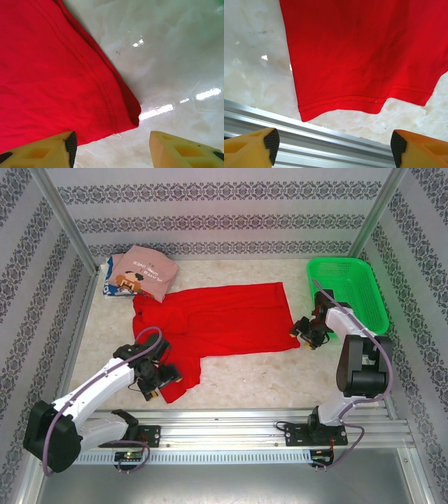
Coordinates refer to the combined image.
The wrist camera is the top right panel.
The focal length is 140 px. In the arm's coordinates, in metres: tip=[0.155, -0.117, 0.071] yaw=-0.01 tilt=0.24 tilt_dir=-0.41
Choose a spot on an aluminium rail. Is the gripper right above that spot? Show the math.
Aluminium rail: pixel (311, 131)
Where the gripper would land: (323, 93)
Gap right in the picture ≈ -0.015 m
Gap up in the picture ≈ -0.061 m
Picture right, in the arm's axes = (cos(yaw), sin(yaw)) = (cos(-0.01), sin(-0.01)) = (1.000, -0.010)
Picture up, in the arm's axes = (-sin(yaw), cos(yaw)) = (0.010, 1.000)
Move = gap right × picture right + gap up × picture up = -0.015 × (1.000, -0.010) + (-0.061) × (0.010, 1.000) = (-0.016, -0.061) m
Goal = tip + move = (0.155, -0.117) + (-0.016, -0.061) = (0.139, -0.178) m
Length of the move = √((-0.016)² + (-0.061)²) = 0.063 m
Lined up (within 0.02 m)? 0.063 ≥ 0.02, so no
